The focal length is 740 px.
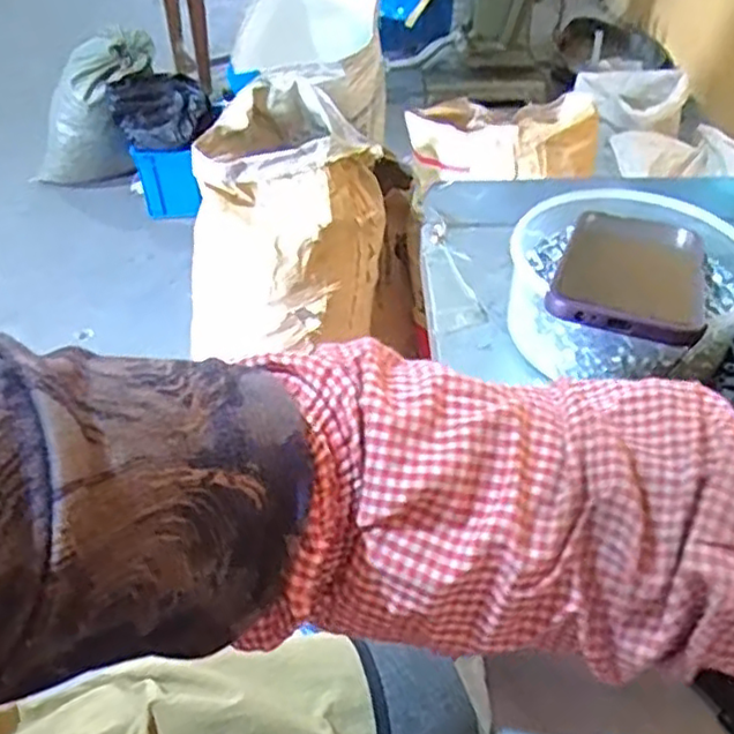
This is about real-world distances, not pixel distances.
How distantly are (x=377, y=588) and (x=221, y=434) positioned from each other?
8.5 centimetres

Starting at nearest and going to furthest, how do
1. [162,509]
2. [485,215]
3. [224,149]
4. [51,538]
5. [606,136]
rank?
1. [51,538]
2. [162,509]
3. [485,215]
4. [224,149]
5. [606,136]

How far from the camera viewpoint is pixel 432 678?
52.0 cm

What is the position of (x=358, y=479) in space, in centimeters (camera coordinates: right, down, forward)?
(-0.3, 4.0, 26.3)

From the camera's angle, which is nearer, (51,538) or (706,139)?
(51,538)

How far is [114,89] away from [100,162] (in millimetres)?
224

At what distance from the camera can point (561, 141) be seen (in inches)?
48.96

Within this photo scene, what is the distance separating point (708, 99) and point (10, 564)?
2.726 metres

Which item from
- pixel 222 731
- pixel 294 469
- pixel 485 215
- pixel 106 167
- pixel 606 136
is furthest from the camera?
pixel 106 167

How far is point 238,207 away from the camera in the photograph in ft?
4.032

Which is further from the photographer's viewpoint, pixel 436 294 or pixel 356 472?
pixel 436 294

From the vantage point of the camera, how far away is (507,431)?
0.876 ft

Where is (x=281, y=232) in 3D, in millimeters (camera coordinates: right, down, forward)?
(-139, -217, 1202)

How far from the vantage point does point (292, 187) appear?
1.200 meters

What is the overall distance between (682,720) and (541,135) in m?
1.048

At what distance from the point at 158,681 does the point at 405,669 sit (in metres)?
0.176

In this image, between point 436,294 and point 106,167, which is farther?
point 106,167

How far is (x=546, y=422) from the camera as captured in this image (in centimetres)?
27.6

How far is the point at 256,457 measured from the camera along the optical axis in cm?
23.6

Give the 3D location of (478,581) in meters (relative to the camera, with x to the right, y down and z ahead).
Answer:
(0.039, 0.075, 0.261)

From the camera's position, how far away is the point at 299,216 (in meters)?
1.198

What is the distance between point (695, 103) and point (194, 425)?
8.833 ft

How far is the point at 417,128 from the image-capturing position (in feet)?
4.330
